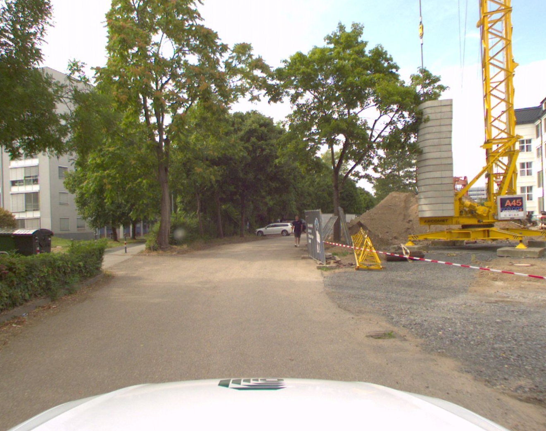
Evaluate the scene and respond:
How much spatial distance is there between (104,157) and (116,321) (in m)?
14.3

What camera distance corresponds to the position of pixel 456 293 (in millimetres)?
8992

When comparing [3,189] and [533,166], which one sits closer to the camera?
[3,189]

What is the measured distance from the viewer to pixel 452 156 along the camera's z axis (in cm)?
1776

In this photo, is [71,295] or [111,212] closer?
[71,295]

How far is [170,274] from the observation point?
1206 centimetres

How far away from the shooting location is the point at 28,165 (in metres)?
45.5

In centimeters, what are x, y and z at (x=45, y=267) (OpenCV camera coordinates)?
(-452, 102, 763)

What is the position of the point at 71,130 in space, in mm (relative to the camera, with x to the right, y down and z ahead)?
(-5059, -2105, 9724)

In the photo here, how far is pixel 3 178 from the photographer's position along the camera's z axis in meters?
46.6

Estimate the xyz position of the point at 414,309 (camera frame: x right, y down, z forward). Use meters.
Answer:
(2.54, 1.70, 7.46)

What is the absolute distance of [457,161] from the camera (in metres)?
19.1

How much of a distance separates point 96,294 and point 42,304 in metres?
1.43

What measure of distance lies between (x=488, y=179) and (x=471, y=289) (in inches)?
433

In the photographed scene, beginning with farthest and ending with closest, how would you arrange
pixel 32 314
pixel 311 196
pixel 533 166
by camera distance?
pixel 533 166
pixel 311 196
pixel 32 314

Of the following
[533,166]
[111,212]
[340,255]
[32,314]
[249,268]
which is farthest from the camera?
[533,166]

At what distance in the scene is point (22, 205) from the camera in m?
45.7

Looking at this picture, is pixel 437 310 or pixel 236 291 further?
pixel 236 291

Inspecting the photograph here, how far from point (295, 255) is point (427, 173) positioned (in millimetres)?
6817

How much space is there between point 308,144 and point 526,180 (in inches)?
2525

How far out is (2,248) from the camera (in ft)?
53.4

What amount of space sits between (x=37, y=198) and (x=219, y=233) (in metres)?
25.3

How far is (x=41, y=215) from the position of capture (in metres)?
45.2
